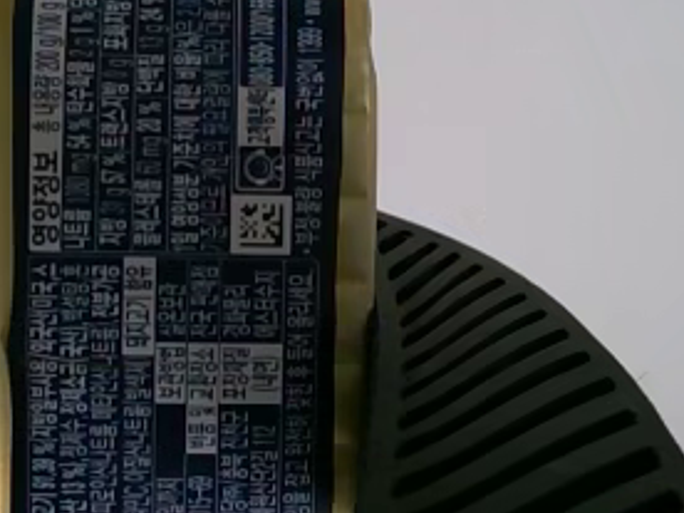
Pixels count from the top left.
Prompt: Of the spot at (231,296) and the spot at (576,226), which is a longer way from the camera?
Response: spot at (576,226)

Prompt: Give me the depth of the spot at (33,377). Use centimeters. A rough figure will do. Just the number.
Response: 10

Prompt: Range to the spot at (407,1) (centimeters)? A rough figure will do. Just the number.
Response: 74

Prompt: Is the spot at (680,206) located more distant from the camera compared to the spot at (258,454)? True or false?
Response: True.

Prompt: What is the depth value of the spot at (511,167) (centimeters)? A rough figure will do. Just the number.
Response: 86

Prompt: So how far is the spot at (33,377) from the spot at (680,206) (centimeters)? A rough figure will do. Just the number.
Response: 84

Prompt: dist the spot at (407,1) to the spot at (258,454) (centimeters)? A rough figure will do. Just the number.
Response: 68

